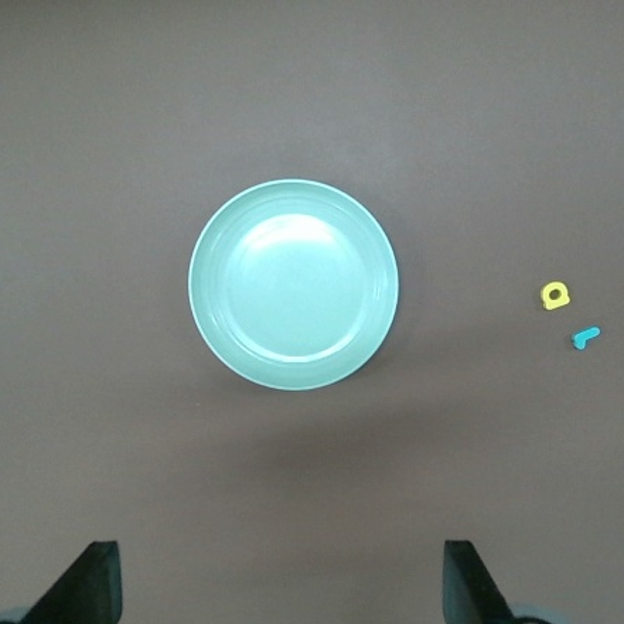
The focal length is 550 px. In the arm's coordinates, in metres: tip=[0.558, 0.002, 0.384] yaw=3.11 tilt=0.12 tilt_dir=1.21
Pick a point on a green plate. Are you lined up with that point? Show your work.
Green plate: at (293, 276)
Spot straight below the gripper: (323, 329)
Error right in the image ≈ -0.028 m
Error up in the image ≈ 0.053 m
Image right, in the arm's axes = (cos(yaw), sin(yaw)) = (cos(3.11), sin(3.11)) = (-1.000, 0.032)
Image up, in the arm's axes = (-sin(yaw), cos(yaw)) = (-0.032, -1.000)
Move = error right · image right + error up · image up = -0.028 · (-1.000, 0.032) + 0.053 · (-0.032, -1.000) = (0.026, -0.054) m
Target = tip + move = (0.558, 0.002) + (0.026, -0.054) = (0.584, -0.052) m
Length of the move = √(0.026² + (-0.054)²) = 0.060 m
Lined up (within 0.02 m)? 0.060 ≥ 0.02, so no
